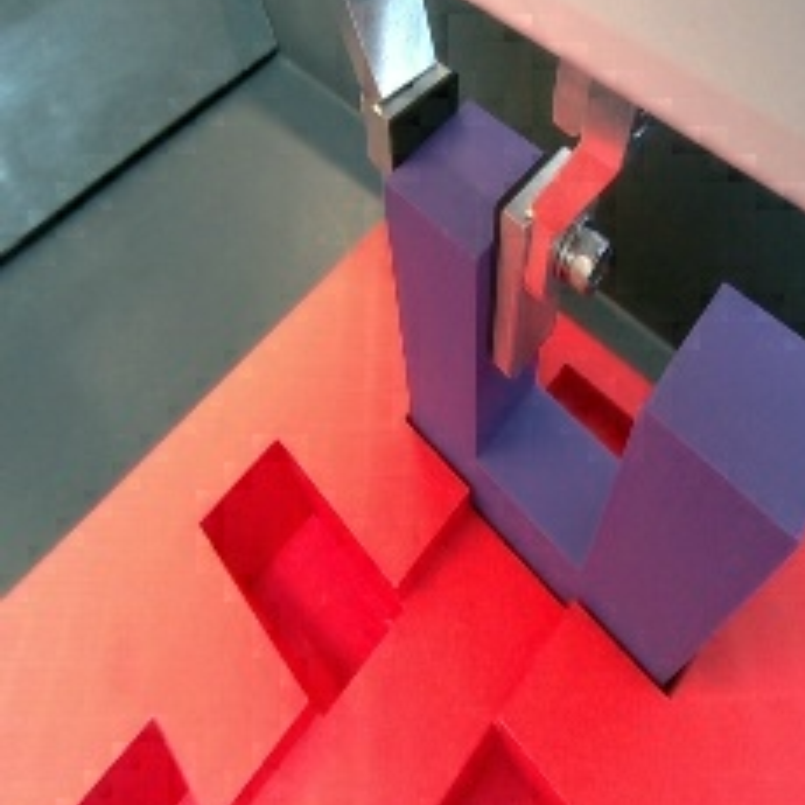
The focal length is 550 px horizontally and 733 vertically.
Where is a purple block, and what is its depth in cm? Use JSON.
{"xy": [740, 446], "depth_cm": 9.6}
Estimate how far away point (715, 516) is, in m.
0.101
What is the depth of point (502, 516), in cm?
17.8
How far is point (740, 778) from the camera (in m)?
0.136
